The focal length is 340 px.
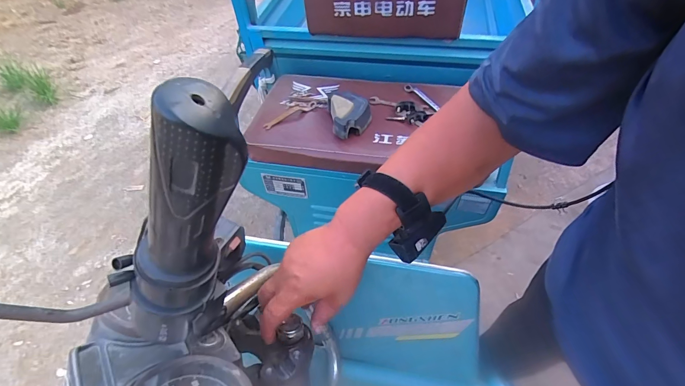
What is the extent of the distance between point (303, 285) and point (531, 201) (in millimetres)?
1412

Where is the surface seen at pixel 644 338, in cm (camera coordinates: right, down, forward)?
(23.5, 11.3, 26.2)

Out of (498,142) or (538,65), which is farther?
(498,142)

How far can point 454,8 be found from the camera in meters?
0.80

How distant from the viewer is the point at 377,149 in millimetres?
803

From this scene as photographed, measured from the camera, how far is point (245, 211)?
1.48 meters

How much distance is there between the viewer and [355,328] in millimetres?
530

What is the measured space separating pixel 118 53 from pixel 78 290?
1.76 meters

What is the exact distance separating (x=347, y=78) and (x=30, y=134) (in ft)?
6.46

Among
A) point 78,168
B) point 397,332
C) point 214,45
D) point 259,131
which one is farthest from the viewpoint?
point 214,45

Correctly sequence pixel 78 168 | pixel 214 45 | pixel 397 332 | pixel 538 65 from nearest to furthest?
pixel 538 65 → pixel 397 332 → pixel 78 168 → pixel 214 45

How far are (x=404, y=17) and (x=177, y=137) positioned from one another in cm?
84.2

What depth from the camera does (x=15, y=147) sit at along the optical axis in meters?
1.84

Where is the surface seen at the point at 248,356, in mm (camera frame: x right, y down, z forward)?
(-95, 164, 339)

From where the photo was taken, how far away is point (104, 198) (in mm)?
1582

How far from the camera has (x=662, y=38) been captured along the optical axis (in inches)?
7.54

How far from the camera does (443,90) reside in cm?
92.0

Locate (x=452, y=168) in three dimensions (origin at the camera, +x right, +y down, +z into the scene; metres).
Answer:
(0.115, -0.025, 0.349)

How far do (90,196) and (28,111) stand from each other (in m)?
0.88

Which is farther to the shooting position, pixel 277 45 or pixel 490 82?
pixel 277 45

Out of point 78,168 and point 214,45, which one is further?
point 214,45

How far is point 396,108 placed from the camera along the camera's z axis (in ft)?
2.85

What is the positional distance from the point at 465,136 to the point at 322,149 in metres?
0.50
